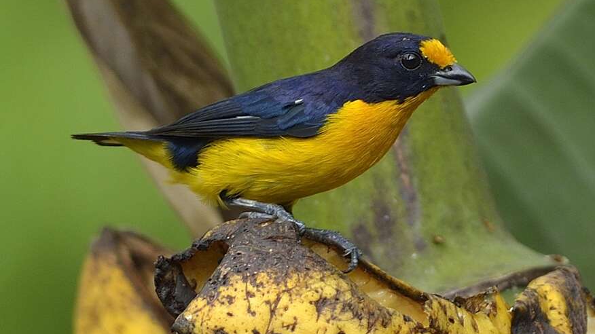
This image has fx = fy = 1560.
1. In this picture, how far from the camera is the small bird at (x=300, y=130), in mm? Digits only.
447
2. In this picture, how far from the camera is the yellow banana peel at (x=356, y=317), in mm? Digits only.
330
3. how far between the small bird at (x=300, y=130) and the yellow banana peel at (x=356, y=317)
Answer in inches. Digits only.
4.9
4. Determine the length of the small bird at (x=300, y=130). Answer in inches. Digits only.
4.5
